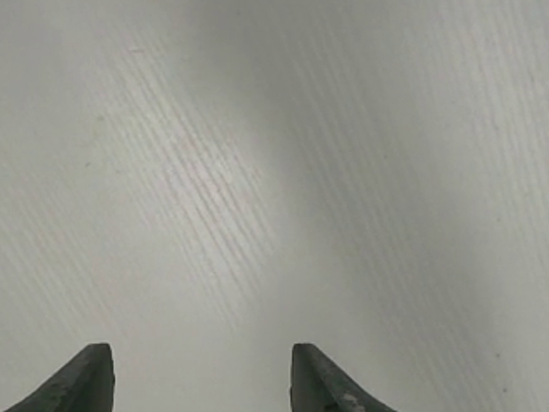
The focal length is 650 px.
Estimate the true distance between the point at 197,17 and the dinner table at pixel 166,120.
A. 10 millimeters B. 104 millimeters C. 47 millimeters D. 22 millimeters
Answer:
C
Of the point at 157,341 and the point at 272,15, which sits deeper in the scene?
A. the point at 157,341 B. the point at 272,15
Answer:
A
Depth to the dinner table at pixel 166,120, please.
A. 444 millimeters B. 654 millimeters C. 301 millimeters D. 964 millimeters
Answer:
C
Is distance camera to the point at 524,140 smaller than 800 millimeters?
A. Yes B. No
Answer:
A
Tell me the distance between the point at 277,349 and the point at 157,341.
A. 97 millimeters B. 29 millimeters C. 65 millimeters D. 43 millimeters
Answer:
C
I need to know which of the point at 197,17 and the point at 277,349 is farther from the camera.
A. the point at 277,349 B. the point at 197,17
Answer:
A
